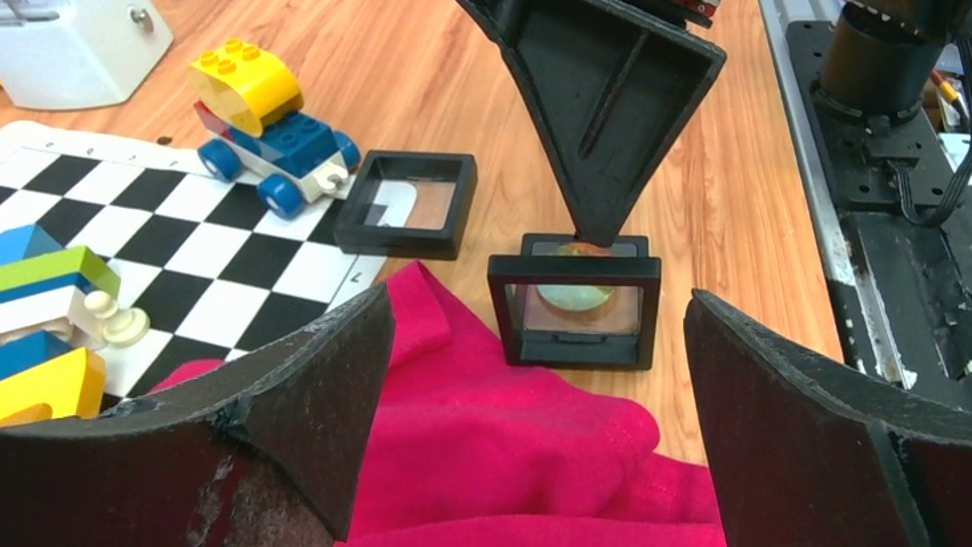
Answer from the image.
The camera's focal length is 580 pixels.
<question>If your eyes travel up the frame, which of the green block at x=69, y=261 or the yellow toy block at x=245, y=84 is the final one they meet?</question>
<answer>the yellow toy block</answer>
<question>If your eyes travel up the frame, which of the yellow toy block at x=245, y=84 or the green block at x=69, y=261 is the final one they meet?</question>
<answer>the yellow toy block</answer>
<question>A person stands in front of the camera, facing it. Which of their hands, right or left, is farther from the yellow toy block at x=245, y=84?</question>
<answer>left</answer>
<question>If the arm swaps the places of the yellow toy block at x=245, y=84 and the green block at x=69, y=261, which way does the yellow toy block at x=245, y=84 travel in the image, left or right?</question>
<answer>left</answer>
<question>To put the green block at x=69, y=261 dead centre, is aiming the camera a bit more to the right the correct fix?</question>
<answer>no</answer>
